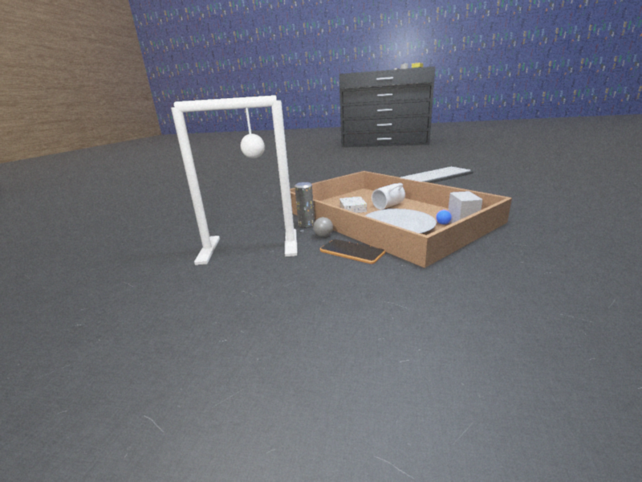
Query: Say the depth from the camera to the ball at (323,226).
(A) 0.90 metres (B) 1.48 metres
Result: (A)
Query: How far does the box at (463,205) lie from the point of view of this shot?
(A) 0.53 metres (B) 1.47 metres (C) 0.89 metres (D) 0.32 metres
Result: (C)
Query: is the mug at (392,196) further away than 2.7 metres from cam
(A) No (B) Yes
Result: (A)
